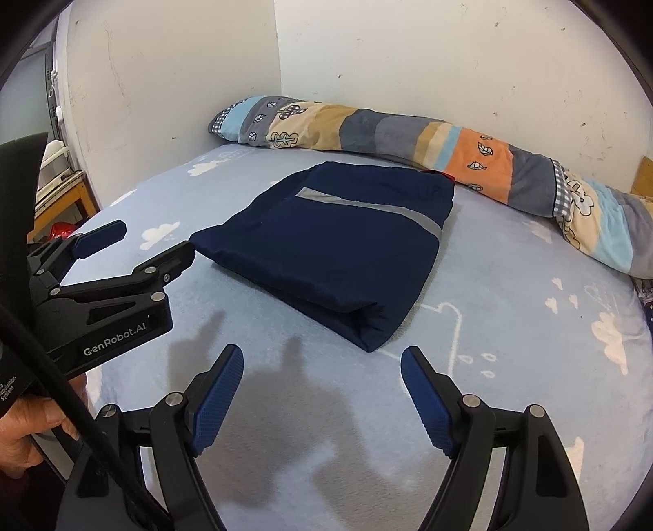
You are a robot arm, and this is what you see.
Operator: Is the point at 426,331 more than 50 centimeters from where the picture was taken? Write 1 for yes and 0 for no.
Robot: 0
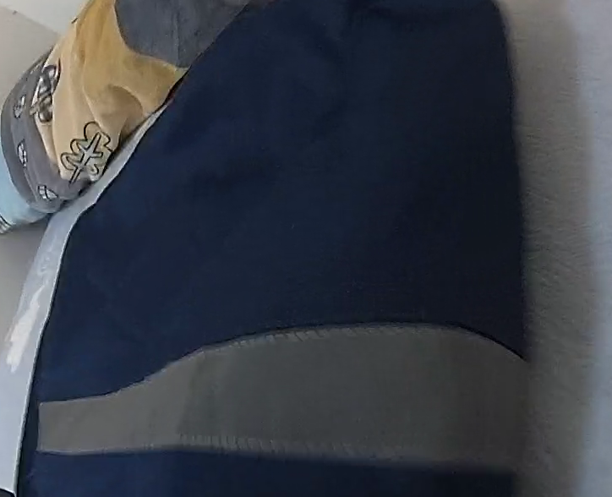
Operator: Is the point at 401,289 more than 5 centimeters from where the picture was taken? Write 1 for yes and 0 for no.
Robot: 1
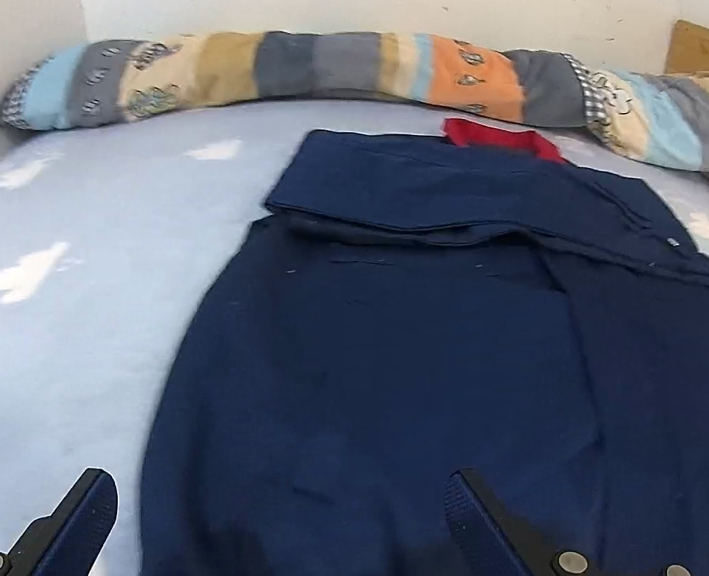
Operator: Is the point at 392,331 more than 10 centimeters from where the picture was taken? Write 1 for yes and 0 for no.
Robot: 1
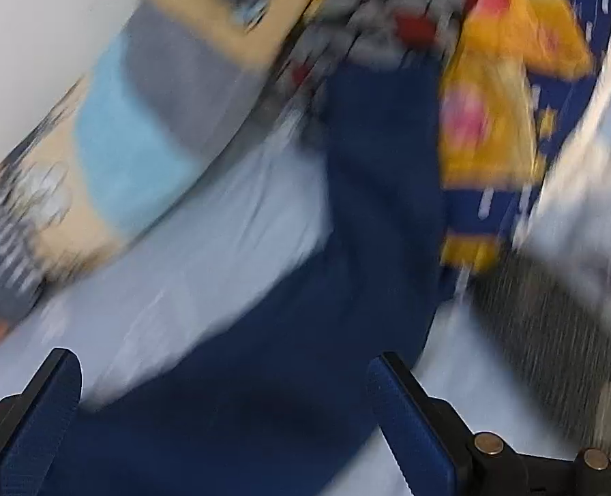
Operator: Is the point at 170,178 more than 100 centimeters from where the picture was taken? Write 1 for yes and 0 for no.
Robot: 0
